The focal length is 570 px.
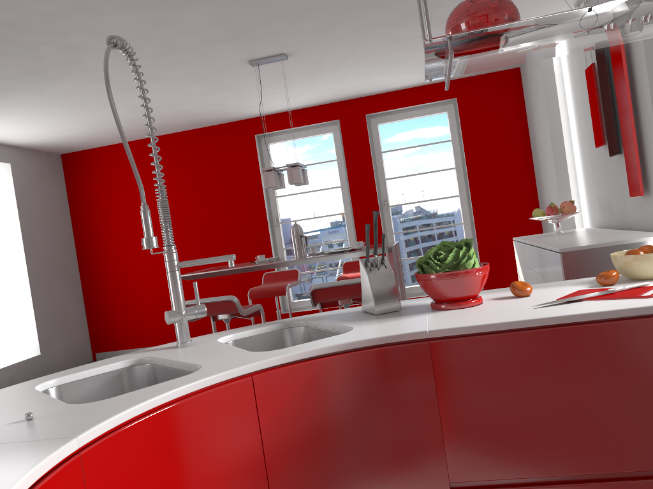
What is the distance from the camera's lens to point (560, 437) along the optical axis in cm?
139

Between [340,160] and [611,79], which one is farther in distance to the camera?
[340,160]

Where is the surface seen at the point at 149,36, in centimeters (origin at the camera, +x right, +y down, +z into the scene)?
(-116, -136, 370)

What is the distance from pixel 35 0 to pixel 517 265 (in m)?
4.00

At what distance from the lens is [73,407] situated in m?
1.17

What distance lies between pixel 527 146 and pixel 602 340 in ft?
16.6

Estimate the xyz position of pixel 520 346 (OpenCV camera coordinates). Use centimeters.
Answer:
(48, 25, 139)

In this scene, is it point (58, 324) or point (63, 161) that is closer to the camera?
point (58, 324)

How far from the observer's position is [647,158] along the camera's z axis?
11.5ft

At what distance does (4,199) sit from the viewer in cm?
615

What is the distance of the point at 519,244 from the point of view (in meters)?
4.63

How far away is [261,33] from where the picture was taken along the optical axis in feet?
12.9

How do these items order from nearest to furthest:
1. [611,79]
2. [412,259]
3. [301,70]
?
[611,79], [301,70], [412,259]

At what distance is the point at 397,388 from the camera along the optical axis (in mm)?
1446

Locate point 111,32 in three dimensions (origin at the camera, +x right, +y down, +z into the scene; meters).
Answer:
(-1.35, -1.33, 3.55)

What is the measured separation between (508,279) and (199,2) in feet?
14.1

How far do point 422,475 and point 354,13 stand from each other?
3.20m

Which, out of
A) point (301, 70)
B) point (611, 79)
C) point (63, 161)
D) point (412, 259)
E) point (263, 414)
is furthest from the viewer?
point (63, 161)

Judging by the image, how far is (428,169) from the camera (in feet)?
20.8

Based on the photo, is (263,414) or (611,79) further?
(611,79)

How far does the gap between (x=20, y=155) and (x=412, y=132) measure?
14.4 ft

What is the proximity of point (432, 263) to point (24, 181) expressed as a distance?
5.92 meters

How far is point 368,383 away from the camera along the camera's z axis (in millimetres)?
1442
